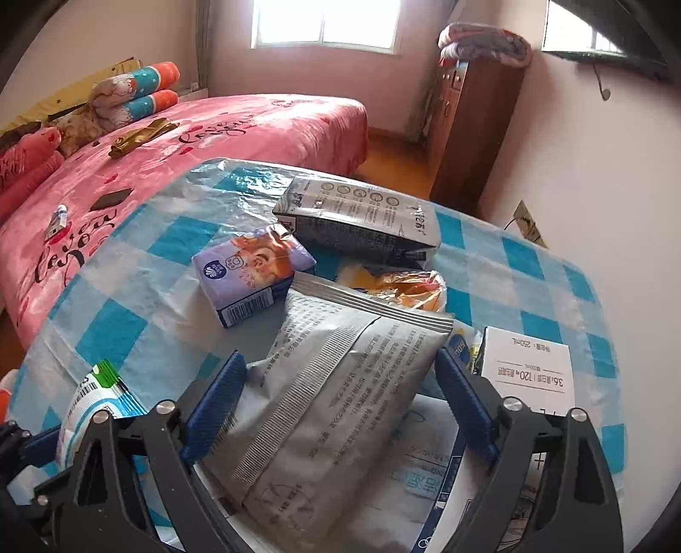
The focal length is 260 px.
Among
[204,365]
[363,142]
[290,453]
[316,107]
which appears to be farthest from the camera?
[363,142]

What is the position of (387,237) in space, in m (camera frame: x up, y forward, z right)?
(0.033, 0.190, 0.033)

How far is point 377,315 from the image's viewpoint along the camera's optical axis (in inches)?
4.87

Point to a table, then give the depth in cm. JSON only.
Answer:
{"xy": [532, 272], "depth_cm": 23.8}

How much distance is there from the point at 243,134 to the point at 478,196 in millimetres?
1344

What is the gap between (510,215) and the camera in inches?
38.28

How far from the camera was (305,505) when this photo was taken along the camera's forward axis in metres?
0.073

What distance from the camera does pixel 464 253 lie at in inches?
9.39

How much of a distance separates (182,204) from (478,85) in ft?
4.624

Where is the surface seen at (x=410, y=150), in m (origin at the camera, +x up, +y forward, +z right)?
(1.132, 2.014, 0.577)

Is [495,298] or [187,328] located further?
[495,298]

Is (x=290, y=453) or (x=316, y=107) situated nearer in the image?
(x=290, y=453)

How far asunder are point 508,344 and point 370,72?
255.2 cm

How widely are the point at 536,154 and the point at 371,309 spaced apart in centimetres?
113.4

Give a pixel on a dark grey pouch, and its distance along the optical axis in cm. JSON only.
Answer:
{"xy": [362, 221], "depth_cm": 19.4}

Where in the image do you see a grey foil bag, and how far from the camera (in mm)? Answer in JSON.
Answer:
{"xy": [341, 383], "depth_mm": 99}

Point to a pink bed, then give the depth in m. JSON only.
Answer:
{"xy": [213, 128], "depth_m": 0.731}

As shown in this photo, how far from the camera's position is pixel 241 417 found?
0.302ft

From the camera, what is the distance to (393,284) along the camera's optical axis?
0.173 m

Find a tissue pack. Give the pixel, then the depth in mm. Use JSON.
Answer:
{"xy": [251, 272], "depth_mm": 156}

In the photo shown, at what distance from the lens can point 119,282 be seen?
16.1 centimetres

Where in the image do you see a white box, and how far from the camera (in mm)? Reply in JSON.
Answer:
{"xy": [526, 366], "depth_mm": 91}

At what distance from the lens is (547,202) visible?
68.9 cm
